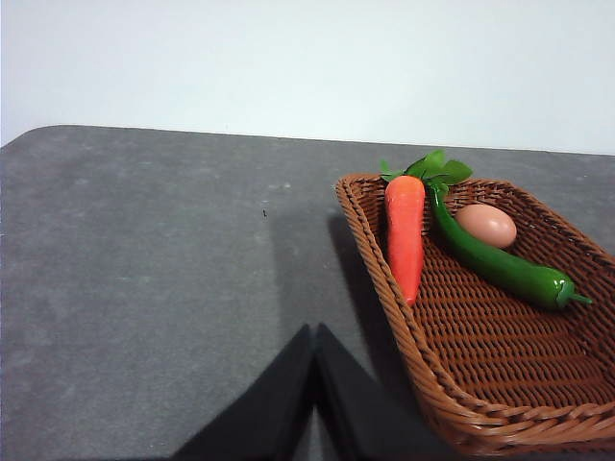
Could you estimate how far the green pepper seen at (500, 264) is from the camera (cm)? Roughly 36.8 cm.
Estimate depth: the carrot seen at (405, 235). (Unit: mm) Roughly 367 mm.
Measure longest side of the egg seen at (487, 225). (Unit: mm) Roughly 56 mm.
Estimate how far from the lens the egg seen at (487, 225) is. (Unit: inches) Roughly 16.2 in.
